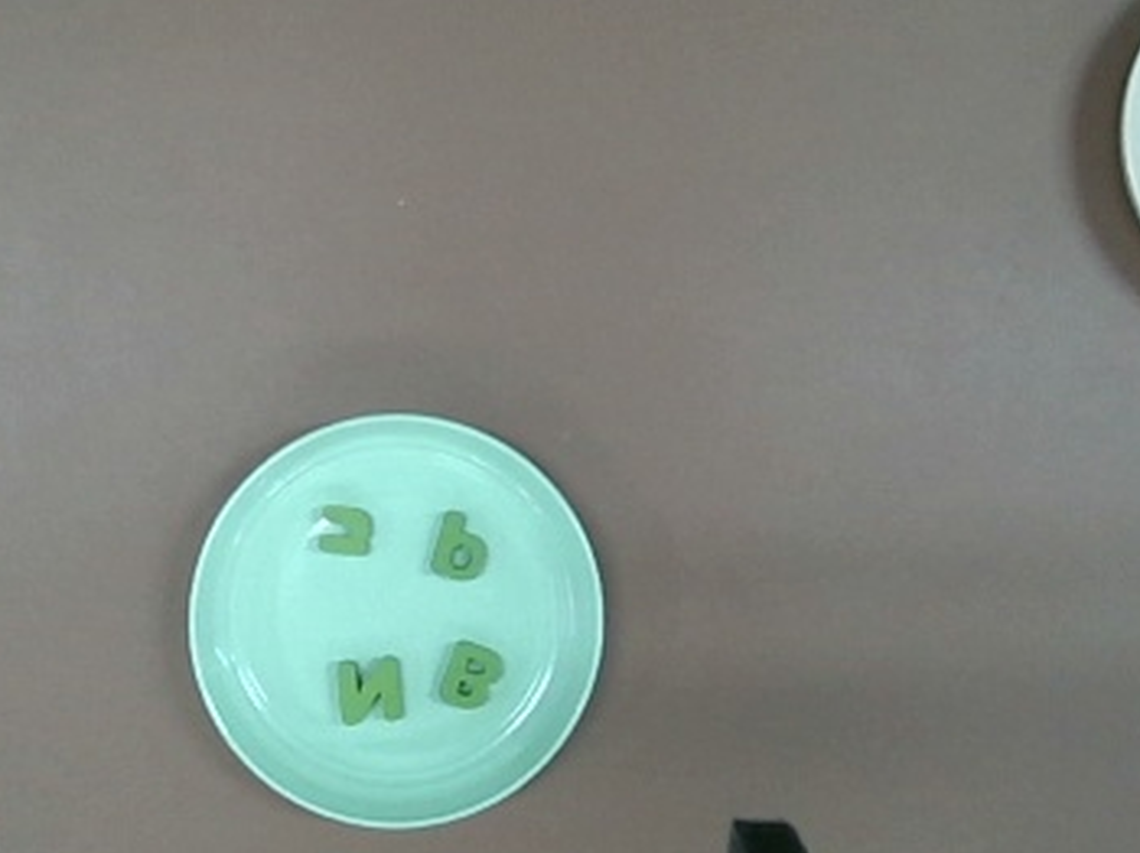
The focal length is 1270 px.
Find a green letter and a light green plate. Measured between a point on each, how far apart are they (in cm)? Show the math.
Green letter: pixel (363, 685), depth ≈ 62.5 cm
Light green plate: pixel (399, 597), depth ≈ 63.1 cm
Offset across the image ≈ 4.6 cm
Depth offset = 63.1 − 62.5 = 0.6 cm
Total distance = √(offset across the image² + depth offset²) = √(4.6² + 0.6²) = 4.6 cm
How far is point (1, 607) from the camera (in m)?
0.626
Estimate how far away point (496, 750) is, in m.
0.626
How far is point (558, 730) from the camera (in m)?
0.616
